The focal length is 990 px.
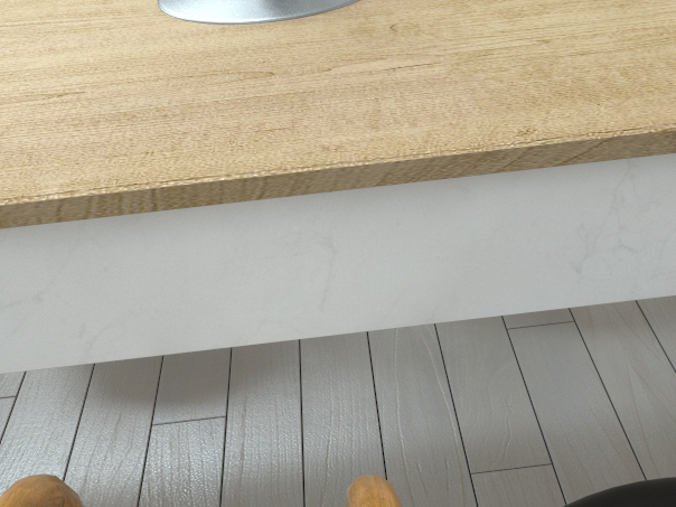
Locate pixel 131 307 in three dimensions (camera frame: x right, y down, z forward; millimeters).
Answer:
(-175, 45, 848)

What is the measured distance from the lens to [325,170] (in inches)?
29.2

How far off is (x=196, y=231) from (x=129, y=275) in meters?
0.07

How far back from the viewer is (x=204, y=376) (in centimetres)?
185

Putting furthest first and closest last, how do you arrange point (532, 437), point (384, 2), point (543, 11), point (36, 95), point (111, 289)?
point (532, 437) → point (384, 2) → point (543, 11) → point (36, 95) → point (111, 289)

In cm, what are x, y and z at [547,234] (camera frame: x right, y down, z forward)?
(18, -2, 83)

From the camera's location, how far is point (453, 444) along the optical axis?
162 cm

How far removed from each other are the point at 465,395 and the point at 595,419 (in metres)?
0.22

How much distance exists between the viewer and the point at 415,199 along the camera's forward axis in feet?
2.65

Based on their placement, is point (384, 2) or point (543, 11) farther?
point (384, 2)

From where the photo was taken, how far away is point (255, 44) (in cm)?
99

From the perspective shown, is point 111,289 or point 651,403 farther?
point 651,403

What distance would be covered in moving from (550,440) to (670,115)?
951 mm

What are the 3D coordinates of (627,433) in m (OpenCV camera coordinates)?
(0.47, 0.29, 1.60)

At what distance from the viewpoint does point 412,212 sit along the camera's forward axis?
0.81 meters

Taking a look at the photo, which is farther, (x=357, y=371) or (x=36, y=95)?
(x=357, y=371)

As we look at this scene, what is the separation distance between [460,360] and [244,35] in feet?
3.12

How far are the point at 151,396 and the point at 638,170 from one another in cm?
121

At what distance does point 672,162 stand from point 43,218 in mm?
499

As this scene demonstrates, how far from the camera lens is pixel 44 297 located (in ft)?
2.75

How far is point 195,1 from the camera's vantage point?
1.10m

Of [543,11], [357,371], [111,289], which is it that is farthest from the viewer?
[357,371]

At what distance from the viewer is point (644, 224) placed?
83cm
